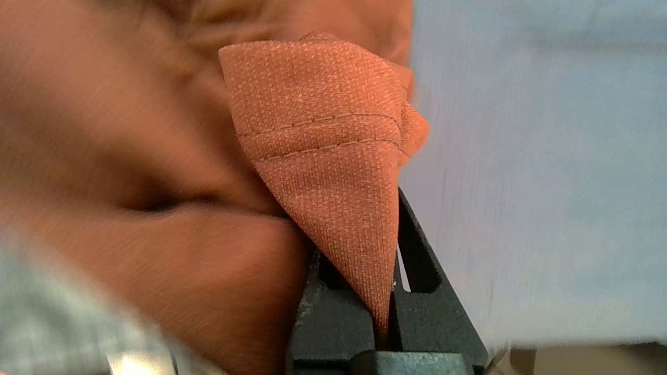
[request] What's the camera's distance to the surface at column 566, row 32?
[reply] 10.9 inches
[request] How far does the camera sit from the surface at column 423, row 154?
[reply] 10.2 inches
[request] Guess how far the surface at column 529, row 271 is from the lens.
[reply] 11.3 inches
